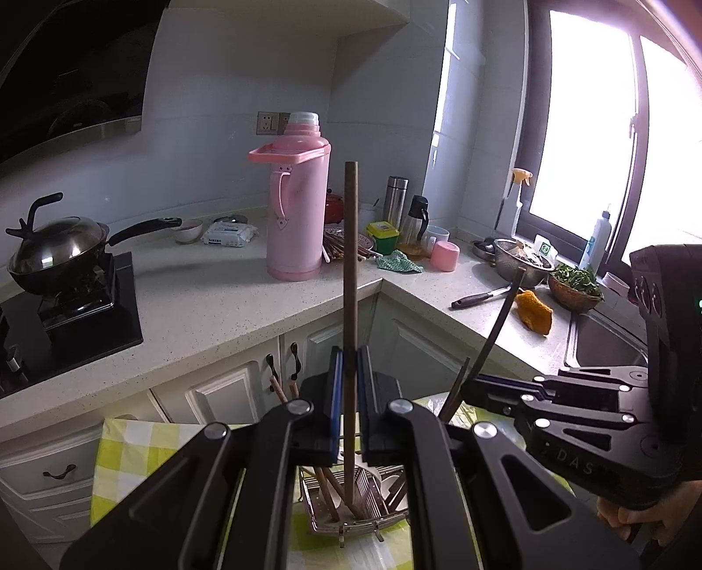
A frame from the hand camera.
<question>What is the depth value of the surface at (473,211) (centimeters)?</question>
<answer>101.9 cm</answer>
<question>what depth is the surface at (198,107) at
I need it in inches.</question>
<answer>25.1 in</answer>
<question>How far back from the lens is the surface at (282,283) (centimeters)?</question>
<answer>60.9 cm</answer>
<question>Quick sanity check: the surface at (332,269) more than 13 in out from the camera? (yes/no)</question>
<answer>yes</answer>
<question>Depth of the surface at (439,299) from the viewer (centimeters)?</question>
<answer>62.7 cm</answer>
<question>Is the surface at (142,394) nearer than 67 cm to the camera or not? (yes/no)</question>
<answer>yes</answer>
